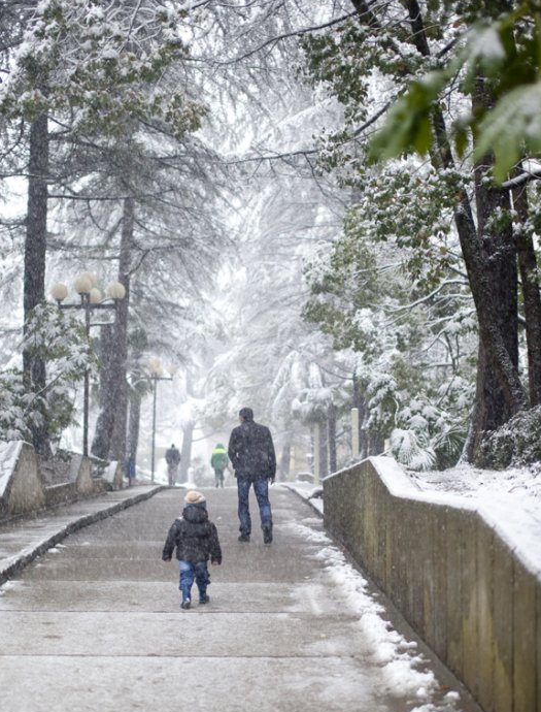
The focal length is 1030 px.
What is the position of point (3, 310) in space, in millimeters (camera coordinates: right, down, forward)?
(-9824, -1688, 37833)

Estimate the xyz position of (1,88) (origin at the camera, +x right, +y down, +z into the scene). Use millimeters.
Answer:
(-3220, -3201, 12304)

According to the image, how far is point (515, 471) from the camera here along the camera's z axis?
994 cm

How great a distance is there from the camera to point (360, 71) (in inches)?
431

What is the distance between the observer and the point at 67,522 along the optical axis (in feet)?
45.1

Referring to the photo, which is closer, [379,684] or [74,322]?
[379,684]

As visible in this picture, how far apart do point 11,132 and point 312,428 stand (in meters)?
21.0

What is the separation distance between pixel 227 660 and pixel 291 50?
12.6 meters

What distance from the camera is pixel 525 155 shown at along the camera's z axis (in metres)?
9.51

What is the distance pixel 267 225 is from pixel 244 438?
24005 mm

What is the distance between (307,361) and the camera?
37.5 meters

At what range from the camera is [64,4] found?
37.3 feet

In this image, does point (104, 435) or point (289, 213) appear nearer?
point (104, 435)

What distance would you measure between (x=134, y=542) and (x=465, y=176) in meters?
6.17

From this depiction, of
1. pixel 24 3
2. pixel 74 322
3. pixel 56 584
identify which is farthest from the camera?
pixel 74 322

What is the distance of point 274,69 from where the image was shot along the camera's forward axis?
57.1 feet

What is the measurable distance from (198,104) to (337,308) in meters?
10.3

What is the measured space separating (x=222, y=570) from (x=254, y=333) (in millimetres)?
33273

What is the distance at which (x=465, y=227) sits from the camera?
11391 mm

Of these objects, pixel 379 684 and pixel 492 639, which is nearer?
pixel 492 639

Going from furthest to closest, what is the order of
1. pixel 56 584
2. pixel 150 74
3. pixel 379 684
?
pixel 150 74, pixel 56 584, pixel 379 684

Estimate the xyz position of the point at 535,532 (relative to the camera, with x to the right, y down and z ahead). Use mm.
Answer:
(1172, 782, 4568)

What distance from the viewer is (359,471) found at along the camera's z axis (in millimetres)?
10671
